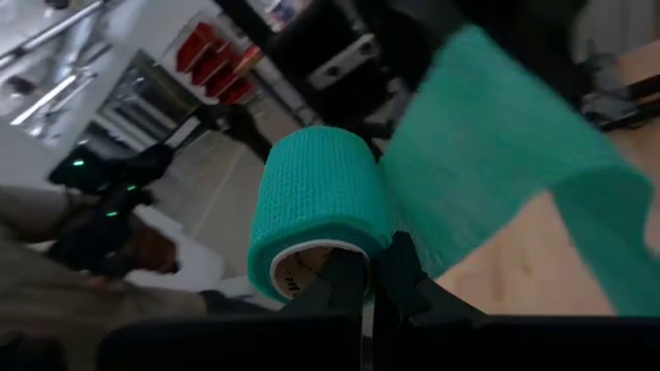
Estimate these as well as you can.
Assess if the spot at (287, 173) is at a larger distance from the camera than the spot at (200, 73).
nope
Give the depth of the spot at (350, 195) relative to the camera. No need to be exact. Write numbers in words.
ninety-four millimetres
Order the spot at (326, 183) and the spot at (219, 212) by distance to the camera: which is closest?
the spot at (326, 183)
